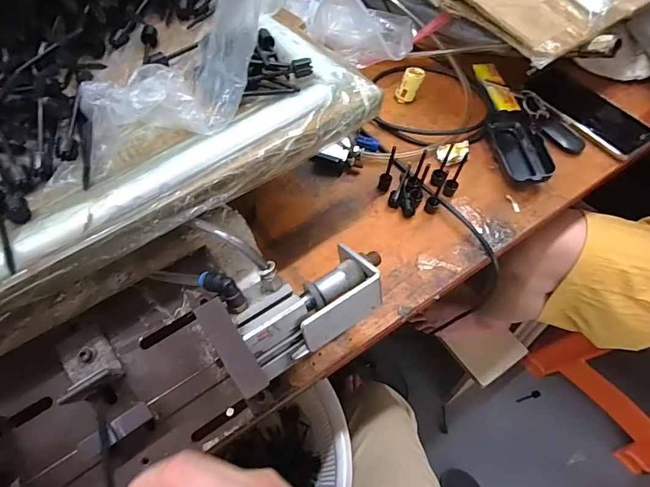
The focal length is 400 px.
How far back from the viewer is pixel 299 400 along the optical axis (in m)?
0.61

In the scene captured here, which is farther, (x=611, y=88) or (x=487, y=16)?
(x=611, y=88)

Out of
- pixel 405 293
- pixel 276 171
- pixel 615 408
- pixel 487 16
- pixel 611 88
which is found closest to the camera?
pixel 276 171

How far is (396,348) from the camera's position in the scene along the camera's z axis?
1.04 meters

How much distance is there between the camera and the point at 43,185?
0.28 meters

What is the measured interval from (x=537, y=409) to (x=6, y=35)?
1226 millimetres

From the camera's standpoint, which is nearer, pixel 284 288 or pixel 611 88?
pixel 284 288

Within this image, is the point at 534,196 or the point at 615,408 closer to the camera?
the point at 534,196

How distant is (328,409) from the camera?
512 millimetres

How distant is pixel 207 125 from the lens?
294 millimetres

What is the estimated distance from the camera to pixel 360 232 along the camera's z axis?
446 mm

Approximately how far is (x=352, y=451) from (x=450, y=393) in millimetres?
569

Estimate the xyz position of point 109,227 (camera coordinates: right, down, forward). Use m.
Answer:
(-0.145, -0.011, 0.261)

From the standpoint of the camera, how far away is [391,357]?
1.05 meters

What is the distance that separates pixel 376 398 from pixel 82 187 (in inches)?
18.21

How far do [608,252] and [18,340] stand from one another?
0.67 m

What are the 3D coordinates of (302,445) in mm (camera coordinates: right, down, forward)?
(-34, 291, 579)

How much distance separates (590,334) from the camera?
0.66 metres

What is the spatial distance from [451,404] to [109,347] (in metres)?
0.94

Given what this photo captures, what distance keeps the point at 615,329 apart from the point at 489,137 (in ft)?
1.14

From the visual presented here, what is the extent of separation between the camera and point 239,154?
0.30 meters

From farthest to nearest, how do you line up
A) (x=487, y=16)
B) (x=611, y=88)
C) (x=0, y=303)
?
(x=611, y=88), (x=487, y=16), (x=0, y=303)

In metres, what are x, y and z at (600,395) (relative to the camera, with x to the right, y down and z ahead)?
(0.632, 0.352, 0.980)
